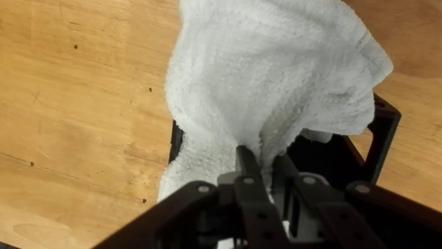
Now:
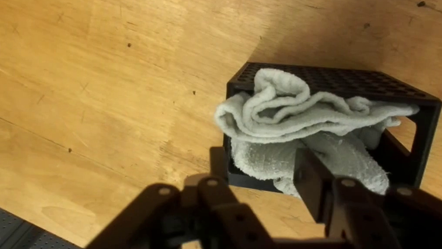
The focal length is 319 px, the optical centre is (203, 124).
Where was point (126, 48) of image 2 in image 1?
[73, 51]
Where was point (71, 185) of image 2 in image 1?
[39, 200]
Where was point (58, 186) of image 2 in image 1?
[26, 202]
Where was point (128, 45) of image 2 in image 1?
[75, 46]
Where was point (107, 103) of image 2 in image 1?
[62, 110]
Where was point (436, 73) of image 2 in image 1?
[396, 42]
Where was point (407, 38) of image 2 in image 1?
[362, 8]
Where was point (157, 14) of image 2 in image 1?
[99, 10]
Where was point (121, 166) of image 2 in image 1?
[87, 175]
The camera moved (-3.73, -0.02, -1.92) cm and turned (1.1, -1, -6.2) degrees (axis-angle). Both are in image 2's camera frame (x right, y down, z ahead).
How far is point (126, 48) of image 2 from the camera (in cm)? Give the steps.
Same point in image 1: (73, 51)
Lens distortion: small
With the camera's turn undone = (73, 51) rotated by (-1.1, 1, 6.2) degrees = (88, 45)
Disparity in x = 88 - 126 = -38 px
Pixels from centre = 88 - 203 = -115 px
Depth = (focal length * move right - pixels from centre * move ahead) / disparity = (319 * (-3.73) - (-115) * (-1.92)) / (-38) = (-1189.87 - 220.8) / (-38) = -1410.67 / (-38) = 37.1 cm
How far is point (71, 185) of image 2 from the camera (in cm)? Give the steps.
Same point in image 1: (39, 200)
Lens distortion: small
With the camera's turn undone = (39, 200) rotated by (-1.1, 1, 6.2) degrees = (38, 188)
Disparity in x = 38 - 71 = -33 px
Pixels from centre = 38 - 203 = -165 px
Depth = (focal length * move right - pixels from centre * move ahead) / disparity = (319 * (-3.73) - (-165) * (-1.92)) / (-33) = (-1189.87 - 316.8) / (-33) = -1506.67 / (-33) = 45.7 cm
